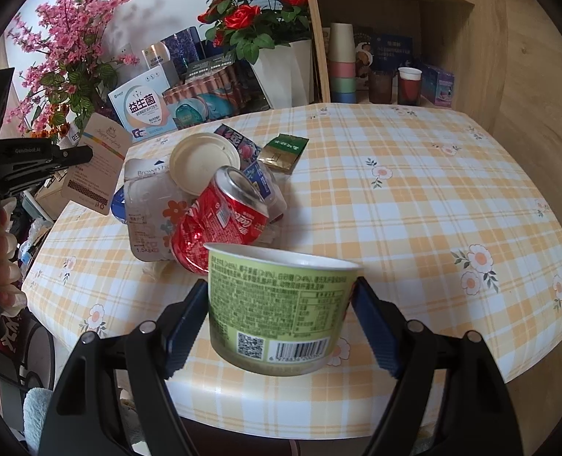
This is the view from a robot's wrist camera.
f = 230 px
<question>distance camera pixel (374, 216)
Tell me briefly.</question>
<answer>Measured from the camera, pixel (374, 216) is 24.4 centimetres away.</answer>
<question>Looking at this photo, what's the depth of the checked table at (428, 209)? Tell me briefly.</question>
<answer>The distance between the lens and the checked table at (428, 209) is 23.6 centimetres.</answer>
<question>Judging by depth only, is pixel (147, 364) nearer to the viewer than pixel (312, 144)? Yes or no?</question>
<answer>Yes</answer>
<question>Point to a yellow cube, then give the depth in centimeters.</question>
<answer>I don't see the yellow cube anywhere in the frame.</answer>
